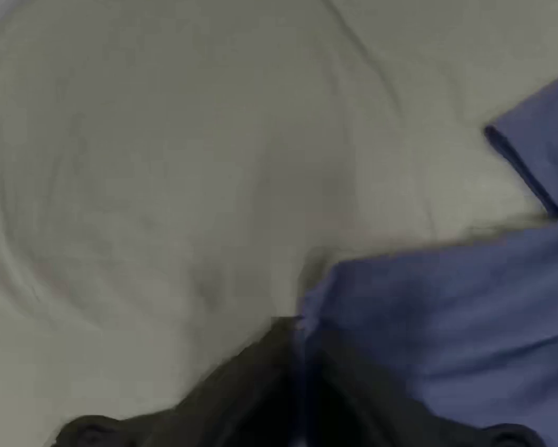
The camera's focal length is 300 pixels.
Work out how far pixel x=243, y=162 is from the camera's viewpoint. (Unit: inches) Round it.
6

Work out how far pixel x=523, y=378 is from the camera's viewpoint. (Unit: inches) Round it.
4

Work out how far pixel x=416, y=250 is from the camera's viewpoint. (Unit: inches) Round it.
5

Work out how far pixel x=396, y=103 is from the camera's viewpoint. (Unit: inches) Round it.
6

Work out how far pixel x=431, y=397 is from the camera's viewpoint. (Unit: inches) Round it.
4

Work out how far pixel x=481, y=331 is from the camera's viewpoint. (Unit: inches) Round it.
4

